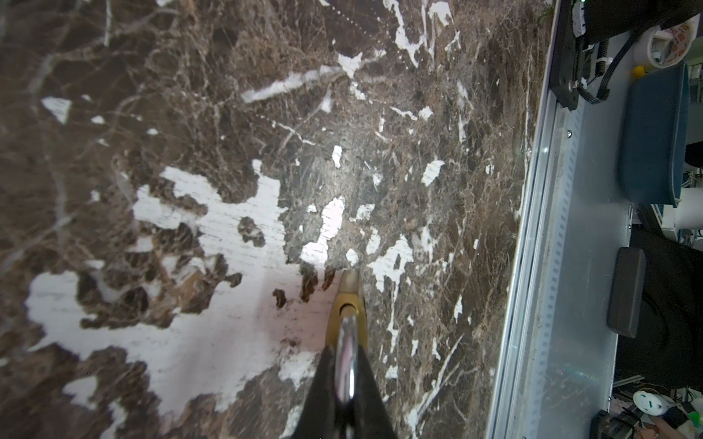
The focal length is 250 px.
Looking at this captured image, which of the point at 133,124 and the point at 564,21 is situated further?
the point at 564,21

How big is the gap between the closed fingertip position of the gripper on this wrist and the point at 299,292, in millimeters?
41

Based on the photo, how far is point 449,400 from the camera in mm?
207

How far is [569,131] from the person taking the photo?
0.317 meters

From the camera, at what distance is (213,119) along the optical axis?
3.98 inches

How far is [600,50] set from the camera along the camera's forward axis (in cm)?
32.0

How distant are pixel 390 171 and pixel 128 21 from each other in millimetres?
132

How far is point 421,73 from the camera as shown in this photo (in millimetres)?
169

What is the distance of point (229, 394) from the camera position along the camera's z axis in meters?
0.110

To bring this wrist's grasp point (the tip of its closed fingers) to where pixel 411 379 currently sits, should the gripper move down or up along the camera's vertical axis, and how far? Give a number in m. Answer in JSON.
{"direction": "down", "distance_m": 0.058}

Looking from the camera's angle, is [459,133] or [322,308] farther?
[459,133]

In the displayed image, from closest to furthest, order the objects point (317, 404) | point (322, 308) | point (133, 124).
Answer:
point (317, 404) < point (133, 124) < point (322, 308)

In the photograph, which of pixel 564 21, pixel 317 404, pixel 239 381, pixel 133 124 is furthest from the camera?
pixel 564 21

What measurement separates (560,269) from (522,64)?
0.250 metres

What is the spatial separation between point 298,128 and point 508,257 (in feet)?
0.819

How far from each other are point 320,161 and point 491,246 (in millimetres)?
194

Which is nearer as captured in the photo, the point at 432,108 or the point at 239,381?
the point at 239,381

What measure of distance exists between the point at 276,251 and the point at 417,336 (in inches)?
4.92

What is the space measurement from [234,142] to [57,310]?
3.12 inches

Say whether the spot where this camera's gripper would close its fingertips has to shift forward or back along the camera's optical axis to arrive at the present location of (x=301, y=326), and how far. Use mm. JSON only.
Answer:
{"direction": "forward", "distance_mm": 33}

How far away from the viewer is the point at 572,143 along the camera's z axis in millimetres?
334

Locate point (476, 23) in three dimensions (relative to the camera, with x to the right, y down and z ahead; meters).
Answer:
(0.112, -0.151, 0.203)

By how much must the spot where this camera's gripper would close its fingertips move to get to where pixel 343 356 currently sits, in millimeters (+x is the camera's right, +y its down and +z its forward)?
(1, -10, -16)

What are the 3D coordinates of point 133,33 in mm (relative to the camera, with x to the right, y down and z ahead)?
(-73, -61, 87)

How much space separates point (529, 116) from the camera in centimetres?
26.6

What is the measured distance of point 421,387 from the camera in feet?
0.606

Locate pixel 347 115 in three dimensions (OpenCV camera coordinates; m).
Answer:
(0.003, -0.054, 0.137)
